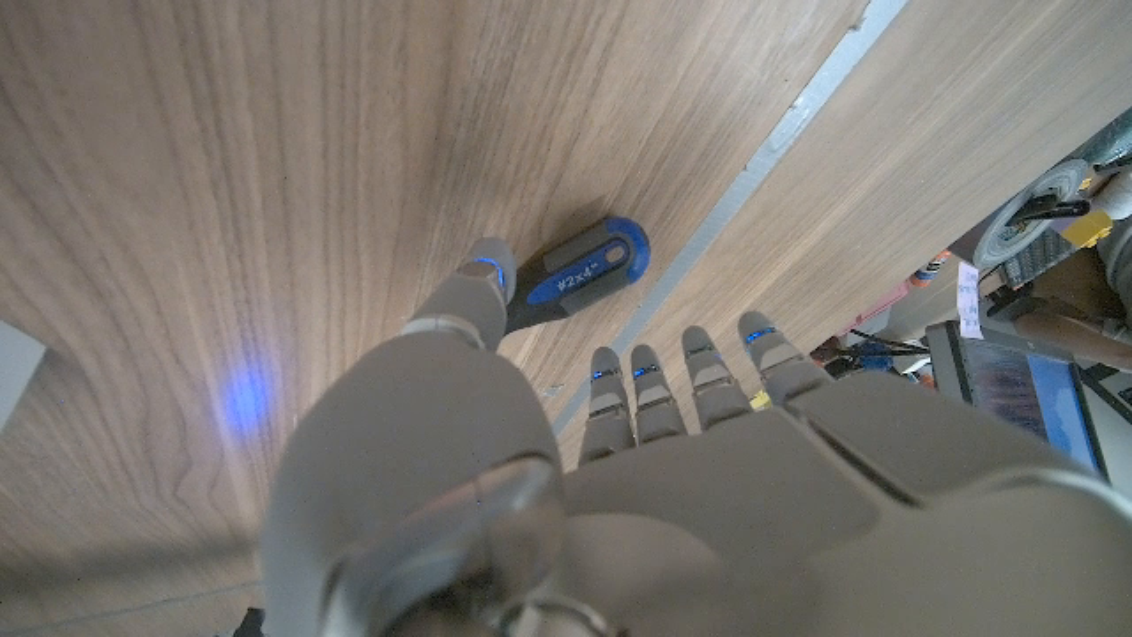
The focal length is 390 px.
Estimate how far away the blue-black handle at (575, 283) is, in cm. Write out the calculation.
Real span ~ 3.2 cm
Opposite edges: (556, 247), (587, 306)
Span in the image = sqrt((587 - 556)**2 + (306 - 247)**2) = 67 px
Distance = focal length * real span / span in the image = 390 * 3.2 / 67 = 18.6 cm
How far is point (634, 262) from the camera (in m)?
0.20
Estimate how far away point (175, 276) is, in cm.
16.7
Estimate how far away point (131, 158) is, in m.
0.13
